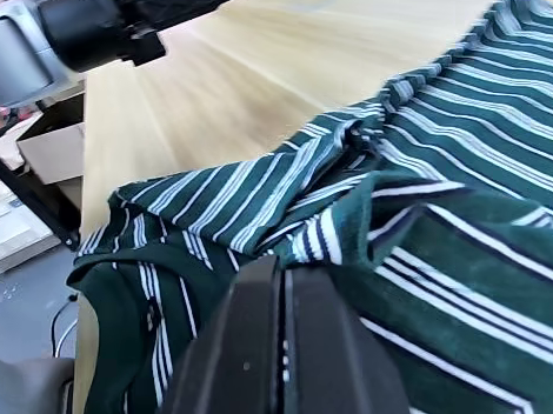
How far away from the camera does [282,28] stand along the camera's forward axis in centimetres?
55.5

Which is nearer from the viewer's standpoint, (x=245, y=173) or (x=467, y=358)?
(x=467, y=358)

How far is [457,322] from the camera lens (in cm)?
12.2

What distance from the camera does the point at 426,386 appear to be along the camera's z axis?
112 mm

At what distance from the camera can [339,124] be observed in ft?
0.820

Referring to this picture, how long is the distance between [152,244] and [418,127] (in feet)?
0.619

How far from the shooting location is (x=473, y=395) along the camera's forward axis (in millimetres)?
108

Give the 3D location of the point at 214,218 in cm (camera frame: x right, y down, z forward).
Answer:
(-3.7, 0.7, 21.8)

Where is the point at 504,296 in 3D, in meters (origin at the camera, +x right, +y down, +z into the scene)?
(0.083, 0.033, 0.127)

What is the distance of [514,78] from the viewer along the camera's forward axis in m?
0.254

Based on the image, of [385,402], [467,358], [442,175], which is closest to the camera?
[385,402]

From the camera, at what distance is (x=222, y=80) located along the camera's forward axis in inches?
18.57

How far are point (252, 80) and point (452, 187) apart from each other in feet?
1.117

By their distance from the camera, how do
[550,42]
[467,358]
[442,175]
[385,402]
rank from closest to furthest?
1. [385,402]
2. [467,358]
3. [442,175]
4. [550,42]

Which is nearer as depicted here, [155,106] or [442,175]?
[442,175]

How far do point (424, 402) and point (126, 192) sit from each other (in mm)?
220

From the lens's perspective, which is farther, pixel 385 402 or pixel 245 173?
pixel 245 173

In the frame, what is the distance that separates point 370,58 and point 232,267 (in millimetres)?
292

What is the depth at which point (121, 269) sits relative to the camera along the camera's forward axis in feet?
0.646

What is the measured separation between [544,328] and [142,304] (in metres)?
0.169

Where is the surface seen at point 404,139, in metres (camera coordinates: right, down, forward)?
(0.085, -0.045, 0.239)

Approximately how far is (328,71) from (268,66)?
102 mm

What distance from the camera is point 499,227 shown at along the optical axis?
0.447 ft
